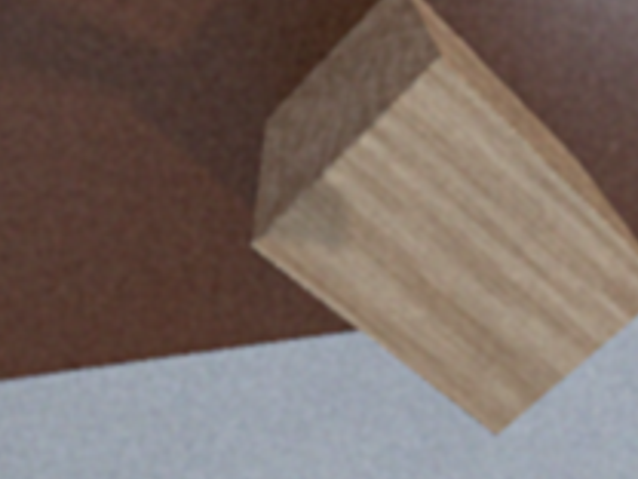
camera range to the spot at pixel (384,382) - 128.9 centimetres
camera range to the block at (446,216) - 19.6 centimetres
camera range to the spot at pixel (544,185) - 19.3 centimetres
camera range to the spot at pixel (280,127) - 25.6 centimetres
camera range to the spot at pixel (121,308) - 30.7 centimetres
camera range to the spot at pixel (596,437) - 134.1 centimetres
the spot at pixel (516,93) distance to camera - 27.5 centimetres
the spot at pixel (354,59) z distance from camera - 24.0 centimetres
